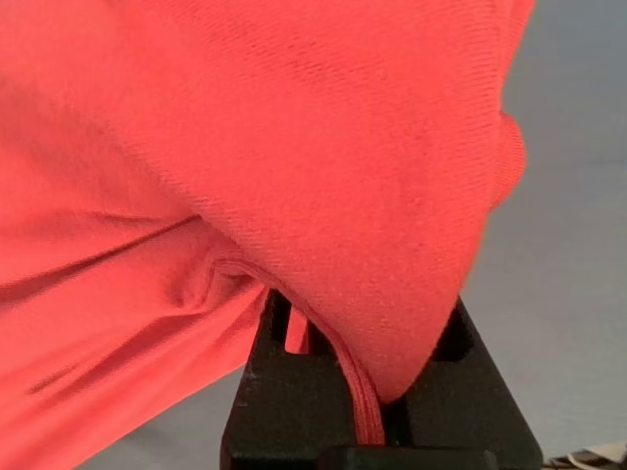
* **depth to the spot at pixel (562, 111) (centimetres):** 20
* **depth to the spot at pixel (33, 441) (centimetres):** 18
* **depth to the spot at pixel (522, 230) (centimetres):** 21
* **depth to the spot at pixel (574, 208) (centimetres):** 21
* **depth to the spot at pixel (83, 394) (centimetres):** 17
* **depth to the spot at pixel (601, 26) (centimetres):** 19
